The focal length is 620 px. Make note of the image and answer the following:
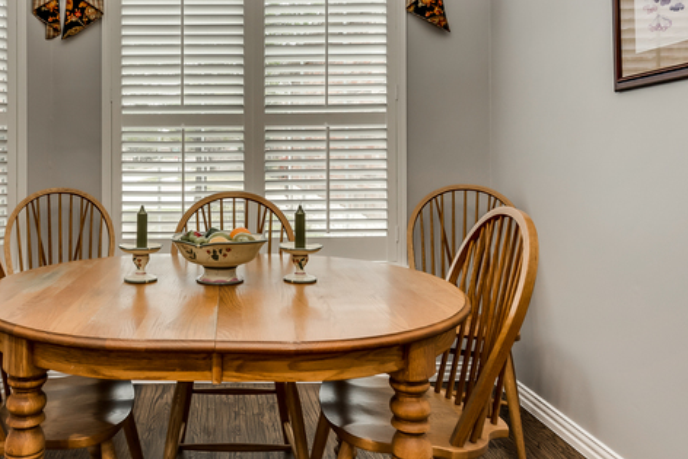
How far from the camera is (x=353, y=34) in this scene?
3072 millimetres

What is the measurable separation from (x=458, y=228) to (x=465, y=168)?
1.12ft

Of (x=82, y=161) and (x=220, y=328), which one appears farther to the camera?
(x=82, y=161)

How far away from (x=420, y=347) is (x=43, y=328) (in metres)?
0.79

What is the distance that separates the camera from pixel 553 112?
2.74 meters

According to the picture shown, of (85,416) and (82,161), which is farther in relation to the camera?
(82,161)

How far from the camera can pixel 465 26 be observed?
318 cm

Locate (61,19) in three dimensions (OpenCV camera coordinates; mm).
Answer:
(-1335, -993, 2670)

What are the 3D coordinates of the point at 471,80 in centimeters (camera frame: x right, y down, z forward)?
(60, -75, 322)

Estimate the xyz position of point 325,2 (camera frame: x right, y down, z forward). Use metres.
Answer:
(-0.10, -1.13, 3.02)

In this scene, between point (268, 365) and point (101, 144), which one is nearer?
point (268, 365)

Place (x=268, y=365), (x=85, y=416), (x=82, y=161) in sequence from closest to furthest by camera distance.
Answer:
(x=268, y=365)
(x=85, y=416)
(x=82, y=161)

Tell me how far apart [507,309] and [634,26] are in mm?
1275

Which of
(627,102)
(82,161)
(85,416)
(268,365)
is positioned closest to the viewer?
(268,365)

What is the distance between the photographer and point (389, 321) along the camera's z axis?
143 cm

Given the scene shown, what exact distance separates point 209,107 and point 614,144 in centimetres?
171

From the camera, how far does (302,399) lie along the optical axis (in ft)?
9.81

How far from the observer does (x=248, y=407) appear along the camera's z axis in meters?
2.85

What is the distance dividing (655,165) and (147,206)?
2.05m

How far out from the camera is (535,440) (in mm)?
2709

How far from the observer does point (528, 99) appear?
292 cm

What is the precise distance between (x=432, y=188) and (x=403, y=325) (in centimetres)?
190

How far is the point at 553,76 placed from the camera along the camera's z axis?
2.72 meters
